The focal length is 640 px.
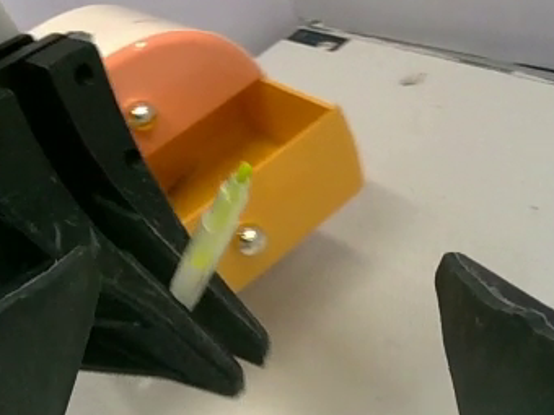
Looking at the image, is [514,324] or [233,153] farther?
[233,153]

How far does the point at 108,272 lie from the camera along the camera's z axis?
0.663ft

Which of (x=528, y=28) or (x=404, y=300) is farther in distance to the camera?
(x=528, y=28)

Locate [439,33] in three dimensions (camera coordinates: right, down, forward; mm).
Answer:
(209, -224, 811)

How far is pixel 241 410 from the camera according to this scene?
507mm

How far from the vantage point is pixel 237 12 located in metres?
0.939

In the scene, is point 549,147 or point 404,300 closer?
point 404,300

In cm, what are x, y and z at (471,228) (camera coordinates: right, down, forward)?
(17.4, 1.9, 56.5)

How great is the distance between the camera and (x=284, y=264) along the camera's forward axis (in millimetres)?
612

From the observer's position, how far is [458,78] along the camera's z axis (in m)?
0.738

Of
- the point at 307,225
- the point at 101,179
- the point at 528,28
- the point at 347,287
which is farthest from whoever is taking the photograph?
the point at 528,28

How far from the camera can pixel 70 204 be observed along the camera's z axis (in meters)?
0.201

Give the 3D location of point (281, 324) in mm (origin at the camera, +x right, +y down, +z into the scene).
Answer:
(4, 102, 559)

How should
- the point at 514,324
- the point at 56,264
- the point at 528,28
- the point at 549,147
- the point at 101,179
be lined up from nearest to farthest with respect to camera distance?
the point at 514,324
the point at 56,264
the point at 101,179
the point at 549,147
the point at 528,28

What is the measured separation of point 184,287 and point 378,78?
637mm

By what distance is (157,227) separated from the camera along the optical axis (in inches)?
8.58

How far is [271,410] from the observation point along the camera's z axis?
0.499 meters

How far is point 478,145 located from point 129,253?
50.8 centimetres

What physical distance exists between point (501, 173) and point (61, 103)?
49.2 centimetres

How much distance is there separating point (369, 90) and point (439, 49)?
0.396ft

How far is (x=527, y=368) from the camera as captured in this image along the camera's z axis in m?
0.095

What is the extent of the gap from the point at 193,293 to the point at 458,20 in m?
0.672

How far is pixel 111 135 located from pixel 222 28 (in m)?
0.756
